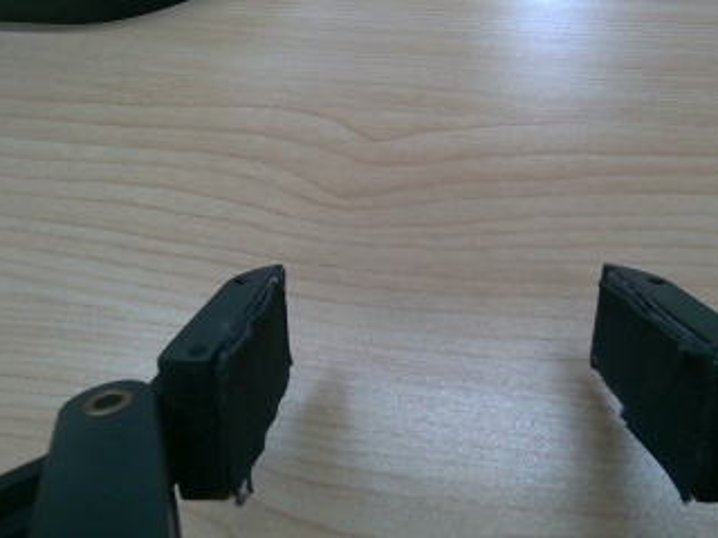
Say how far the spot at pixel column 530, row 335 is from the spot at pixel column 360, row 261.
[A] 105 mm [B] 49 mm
B
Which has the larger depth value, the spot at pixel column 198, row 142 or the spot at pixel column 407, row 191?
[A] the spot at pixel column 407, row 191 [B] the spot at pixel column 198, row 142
B
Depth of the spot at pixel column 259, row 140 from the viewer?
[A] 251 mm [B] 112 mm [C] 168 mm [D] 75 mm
C
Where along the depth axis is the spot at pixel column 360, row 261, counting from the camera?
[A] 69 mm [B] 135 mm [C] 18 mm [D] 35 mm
B
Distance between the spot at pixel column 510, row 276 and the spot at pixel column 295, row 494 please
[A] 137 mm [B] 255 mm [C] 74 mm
C
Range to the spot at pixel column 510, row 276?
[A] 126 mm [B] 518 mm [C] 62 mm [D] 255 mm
A
